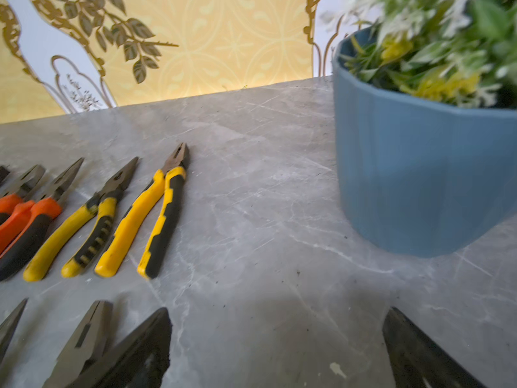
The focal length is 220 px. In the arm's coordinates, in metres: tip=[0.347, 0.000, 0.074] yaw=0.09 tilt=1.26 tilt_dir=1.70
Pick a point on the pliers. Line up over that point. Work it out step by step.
Pliers: pixel (100, 204)
Where the gripper would land: (285, 357)
Offset right in the image ≈ -0.199 m
Offset up in the image ≈ 0.130 m
Image right, in the arm's axes = (cos(yaw), sin(yaw)) = (cos(0.09), sin(0.09)) = (0.996, 0.090)
Image up, in the arm's axes = (-sin(yaw), cos(yaw)) = (-0.090, 0.996)
Move = offset right × image right + offset up × image up = -0.199 × (0.996, 0.090) + 0.130 × (-0.090, 0.996) = (-0.210, 0.112) m
Goal = tip + move = (0.347, 0.000) + (-0.210, 0.112) = (0.137, 0.112) m
Distance to move = √((-0.210)² + 0.112²) = 0.238 m
Lined up before moving (within 0.02 m)? 0.238 ≥ 0.02, so no
